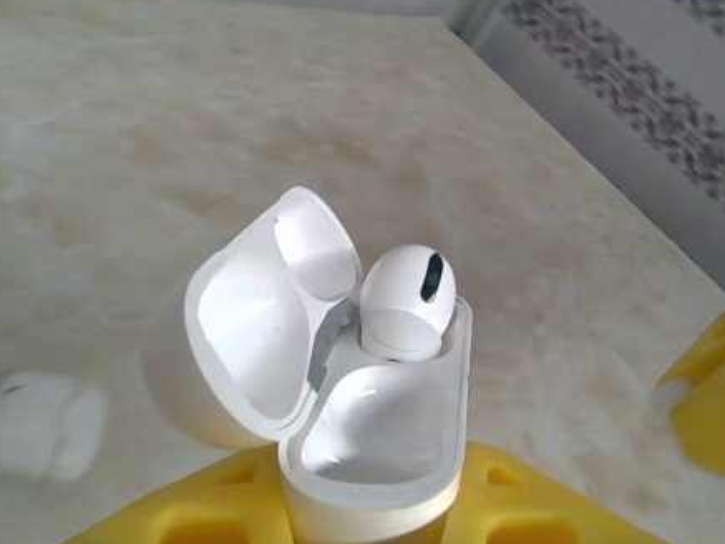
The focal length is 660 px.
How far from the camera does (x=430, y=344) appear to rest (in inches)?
3.81

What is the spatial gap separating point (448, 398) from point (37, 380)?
23.9cm

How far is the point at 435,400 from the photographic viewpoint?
87mm

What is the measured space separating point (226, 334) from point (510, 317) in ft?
1.394

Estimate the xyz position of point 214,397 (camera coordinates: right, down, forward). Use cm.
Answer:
(-1.5, 1.2, 6.6)

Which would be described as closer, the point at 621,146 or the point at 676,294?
the point at 676,294

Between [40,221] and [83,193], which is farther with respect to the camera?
[83,193]

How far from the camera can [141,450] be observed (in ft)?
0.965

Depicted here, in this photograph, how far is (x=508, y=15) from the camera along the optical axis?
856mm

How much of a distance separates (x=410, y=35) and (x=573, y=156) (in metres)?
0.237

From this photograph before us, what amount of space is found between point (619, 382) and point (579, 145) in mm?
426

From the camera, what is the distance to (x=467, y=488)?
76 millimetres

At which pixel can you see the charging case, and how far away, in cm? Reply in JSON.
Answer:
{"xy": [374, 408], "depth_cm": 8.6}

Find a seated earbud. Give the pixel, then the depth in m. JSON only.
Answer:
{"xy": [408, 302], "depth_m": 0.097}

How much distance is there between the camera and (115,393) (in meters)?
0.307

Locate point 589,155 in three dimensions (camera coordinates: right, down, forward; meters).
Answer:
(0.287, -0.148, 0.818)

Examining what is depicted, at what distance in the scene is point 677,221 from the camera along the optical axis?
0.758 meters

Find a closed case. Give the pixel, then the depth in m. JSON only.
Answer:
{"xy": [38, 427], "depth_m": 0.259}

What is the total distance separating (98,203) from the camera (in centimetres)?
37.9

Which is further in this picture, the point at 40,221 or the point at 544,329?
the point at 544,329
